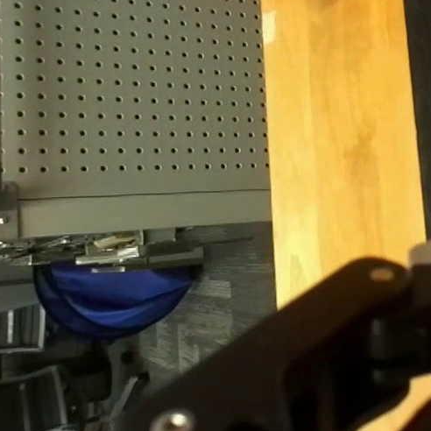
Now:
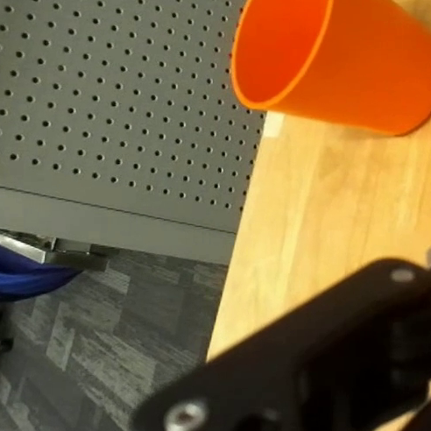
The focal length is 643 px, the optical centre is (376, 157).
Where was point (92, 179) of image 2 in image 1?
[155, 170]
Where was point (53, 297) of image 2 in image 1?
[170, 322]
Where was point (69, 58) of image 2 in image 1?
[103, 71]
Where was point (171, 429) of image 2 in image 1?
on the gripper
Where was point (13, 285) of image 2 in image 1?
[131, 318]
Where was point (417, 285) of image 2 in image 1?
on the gripper
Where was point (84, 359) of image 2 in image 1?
hidden
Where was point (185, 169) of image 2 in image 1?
[234, 142]
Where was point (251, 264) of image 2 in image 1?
[284, 148]
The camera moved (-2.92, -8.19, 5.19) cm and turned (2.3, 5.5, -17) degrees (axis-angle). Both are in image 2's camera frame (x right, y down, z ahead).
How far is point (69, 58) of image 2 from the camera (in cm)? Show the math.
In image 1: (103, 71)
Lens distortion: small
With the camera's turn undone = (103, 71) rotated by (-2.3, -5.5, 17) degrees = (65, 6)
Shift in y = 6 - 58 = -52 px
Pixels from centre = 6 - 157 = -151 px
Depth = (focal length * move down - pixels from centre * move ahead) / shift = (643 * (-8.19) - (-151) * 5.19) / (-52) = (-5266.17 - (-783.69)) / (-52) = -4482.48 / (-52) = 86.2 cm
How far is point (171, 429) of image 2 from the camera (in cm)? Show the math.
In image 1: it moves with the camera, so can't triangulate
Depth ≈ 8.2 cm
